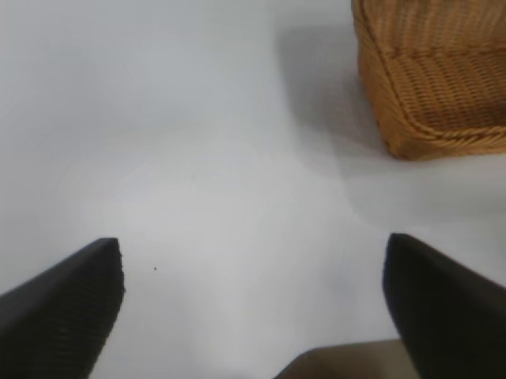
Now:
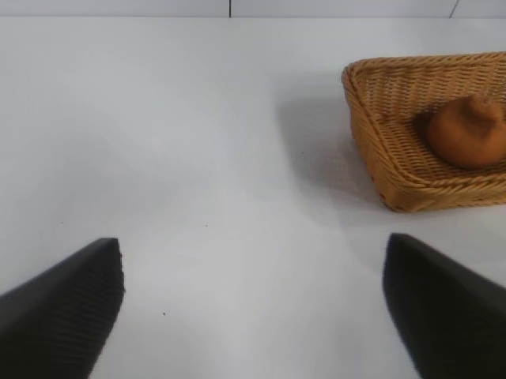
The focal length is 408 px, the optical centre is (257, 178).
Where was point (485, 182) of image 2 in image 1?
[501, 134]
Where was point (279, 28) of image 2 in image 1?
out of view
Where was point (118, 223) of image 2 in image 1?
[102, 171]
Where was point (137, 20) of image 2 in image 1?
out of view
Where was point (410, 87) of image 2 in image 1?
[428, 15]
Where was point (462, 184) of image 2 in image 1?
[476, 135]
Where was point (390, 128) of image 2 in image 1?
[401, 63]
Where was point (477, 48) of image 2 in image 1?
out of view
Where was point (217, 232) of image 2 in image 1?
[208, 182]
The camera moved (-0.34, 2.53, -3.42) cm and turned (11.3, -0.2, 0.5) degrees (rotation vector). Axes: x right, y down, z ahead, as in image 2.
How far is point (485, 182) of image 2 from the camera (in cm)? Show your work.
In image 1: (501, 134)
Lens distortion: small
With the camera's turn undone = (501, 134) rotated by (-11.3, 0.2, -0.5) degrees = (502, 213)
Disparity in y = 213 − 182 = 31 px
Pixels from centre = 213 − 178 = 35 px
Depth = (focal length × move down − pixels from centre × move ahead) ÷ disparity = (408 × 2.53 − 35 × (-3.42)) ÷ 31 = (1032.24 − (-119.7)) ÷ 31 = 1151.94 ÷ 31 = 37.2 cm
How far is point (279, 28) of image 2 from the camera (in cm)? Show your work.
In image 1: out of view, so can't triangulate
Depth by eye ≈ 67.1 cm
